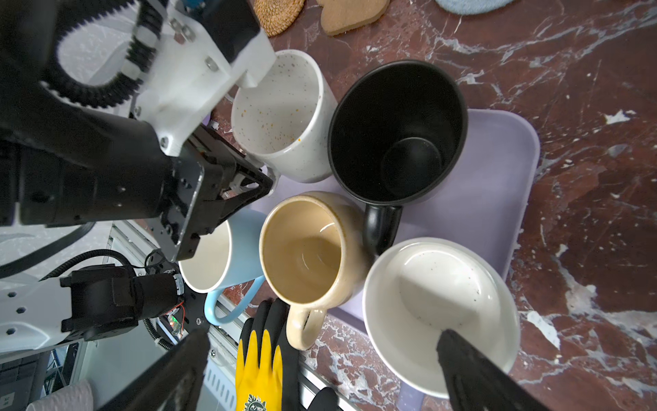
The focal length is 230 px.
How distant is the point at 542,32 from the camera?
199 millimetres

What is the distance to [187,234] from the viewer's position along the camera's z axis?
5.39 inches

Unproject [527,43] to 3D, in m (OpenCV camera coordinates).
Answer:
(0.183, -0.134, 0.203)

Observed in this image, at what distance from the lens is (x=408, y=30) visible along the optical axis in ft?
0.84

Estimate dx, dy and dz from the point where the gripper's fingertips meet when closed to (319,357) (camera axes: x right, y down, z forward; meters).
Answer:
(0.001, 0.116, 0.179)

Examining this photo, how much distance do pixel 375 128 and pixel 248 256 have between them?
16.5 cm

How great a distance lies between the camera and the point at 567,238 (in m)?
0.18

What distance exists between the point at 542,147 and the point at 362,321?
0.22 m

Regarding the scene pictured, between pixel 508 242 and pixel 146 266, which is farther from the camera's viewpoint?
pixel 146 266

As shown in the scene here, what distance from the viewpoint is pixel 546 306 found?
0.597 feet

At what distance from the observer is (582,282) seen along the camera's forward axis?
0.17 m

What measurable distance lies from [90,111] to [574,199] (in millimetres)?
320

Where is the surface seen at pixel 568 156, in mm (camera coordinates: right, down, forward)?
(198, -37, 184)

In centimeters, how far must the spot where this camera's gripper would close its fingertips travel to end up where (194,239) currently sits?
9.6

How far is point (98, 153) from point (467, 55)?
0.30 metres

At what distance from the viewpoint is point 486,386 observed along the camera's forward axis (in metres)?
0.07

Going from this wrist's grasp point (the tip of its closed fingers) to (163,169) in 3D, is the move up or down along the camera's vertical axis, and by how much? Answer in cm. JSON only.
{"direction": "up", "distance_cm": 7.1}

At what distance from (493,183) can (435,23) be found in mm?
169

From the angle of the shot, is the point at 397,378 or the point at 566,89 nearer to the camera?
the point at 566,89

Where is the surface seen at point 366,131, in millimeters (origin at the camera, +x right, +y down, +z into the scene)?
(41, -62, 204)

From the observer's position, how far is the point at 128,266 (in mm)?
346

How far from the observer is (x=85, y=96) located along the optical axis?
0.10m

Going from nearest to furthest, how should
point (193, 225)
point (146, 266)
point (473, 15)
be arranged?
point (193, 225), point (473, 15), point (146, 266)

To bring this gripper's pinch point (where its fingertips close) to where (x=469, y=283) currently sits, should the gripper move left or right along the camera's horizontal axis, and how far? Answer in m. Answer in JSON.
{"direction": "right", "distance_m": 0.131}

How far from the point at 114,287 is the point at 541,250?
1.543 ft

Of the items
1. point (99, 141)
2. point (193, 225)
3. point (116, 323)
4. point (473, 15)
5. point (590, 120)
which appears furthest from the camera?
point (116, 323)

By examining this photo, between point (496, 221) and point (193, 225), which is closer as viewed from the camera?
point (193, 225)
